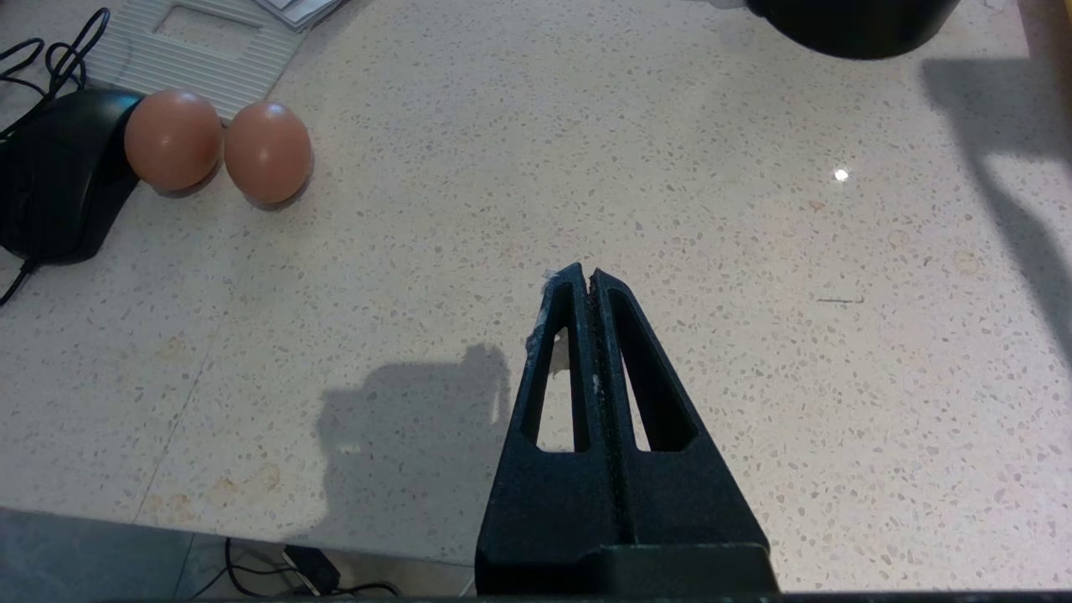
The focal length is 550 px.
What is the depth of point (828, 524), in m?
0.257
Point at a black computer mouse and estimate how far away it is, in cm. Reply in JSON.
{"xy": [69, 178], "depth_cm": 29.8}
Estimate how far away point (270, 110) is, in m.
0.300
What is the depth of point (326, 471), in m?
0.269
